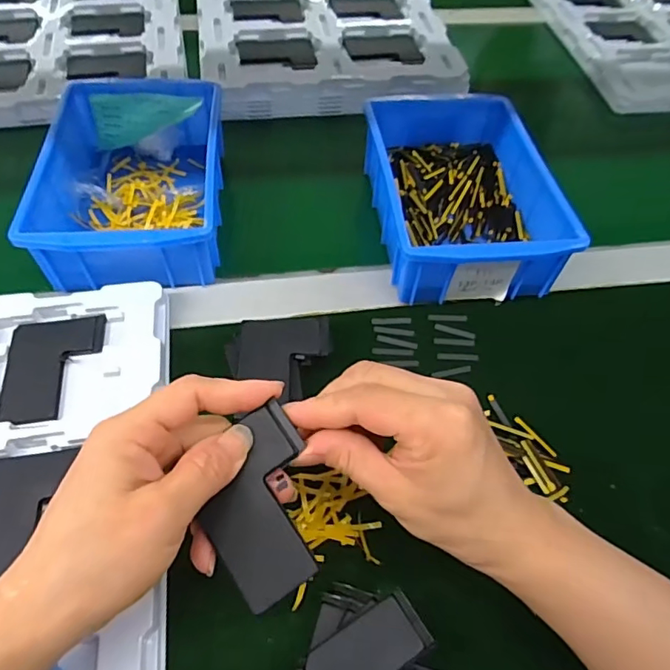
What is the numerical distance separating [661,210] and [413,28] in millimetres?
434

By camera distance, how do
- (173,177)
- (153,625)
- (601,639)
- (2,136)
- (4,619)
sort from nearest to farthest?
(4,619) < (601,639) < (153,625) < (173,177) < (2,136)

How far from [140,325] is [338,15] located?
0.478 metres

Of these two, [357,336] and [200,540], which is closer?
[200,540]

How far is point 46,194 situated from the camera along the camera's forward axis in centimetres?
39.8

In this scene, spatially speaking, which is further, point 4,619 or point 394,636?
point 394,636

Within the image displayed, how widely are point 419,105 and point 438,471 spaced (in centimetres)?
37.7

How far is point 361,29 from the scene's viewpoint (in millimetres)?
607

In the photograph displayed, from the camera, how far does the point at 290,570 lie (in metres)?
0.233

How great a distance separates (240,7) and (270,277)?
1.332 feet

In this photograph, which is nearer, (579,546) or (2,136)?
(579,546)

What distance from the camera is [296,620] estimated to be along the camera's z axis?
0.909 feet

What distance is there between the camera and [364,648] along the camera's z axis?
0.248 m

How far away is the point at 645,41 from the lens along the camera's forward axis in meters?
0.709

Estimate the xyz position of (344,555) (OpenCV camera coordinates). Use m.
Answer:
(0.005, 0.125, 0.296)

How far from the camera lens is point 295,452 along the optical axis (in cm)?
24.5

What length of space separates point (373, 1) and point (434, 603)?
0.677 meters

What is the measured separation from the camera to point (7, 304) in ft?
1.217

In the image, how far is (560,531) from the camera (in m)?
0.246

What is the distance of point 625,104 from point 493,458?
57.0 centimetres

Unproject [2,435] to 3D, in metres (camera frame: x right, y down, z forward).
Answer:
(-0.200, 0.061, 0.315)

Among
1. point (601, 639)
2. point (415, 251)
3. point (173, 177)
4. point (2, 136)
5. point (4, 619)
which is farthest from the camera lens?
point (2, 136)

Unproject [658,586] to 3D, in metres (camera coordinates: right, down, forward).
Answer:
(0.148, 0.115, 0.240)
